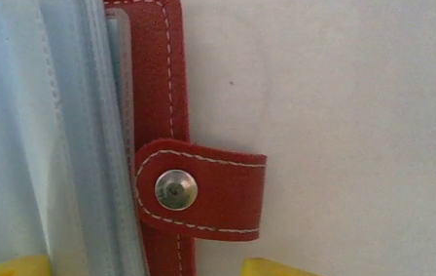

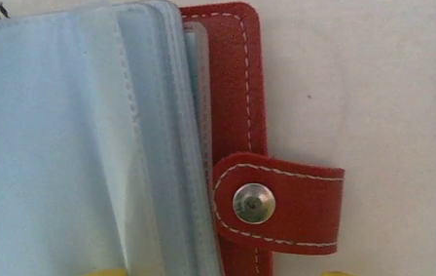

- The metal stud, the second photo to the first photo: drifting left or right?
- left
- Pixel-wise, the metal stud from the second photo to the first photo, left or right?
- left
